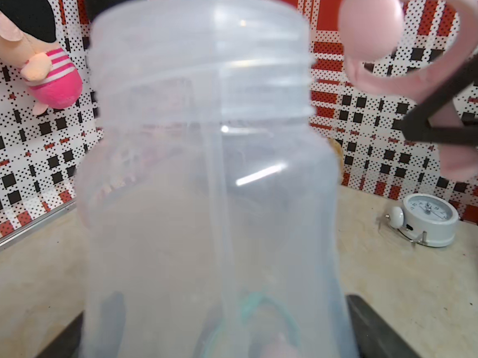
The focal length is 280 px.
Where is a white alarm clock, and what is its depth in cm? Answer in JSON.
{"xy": [424, 219], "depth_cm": 45.0}
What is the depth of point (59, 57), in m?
0.405
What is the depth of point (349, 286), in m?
0.391
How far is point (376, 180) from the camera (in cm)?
65.2
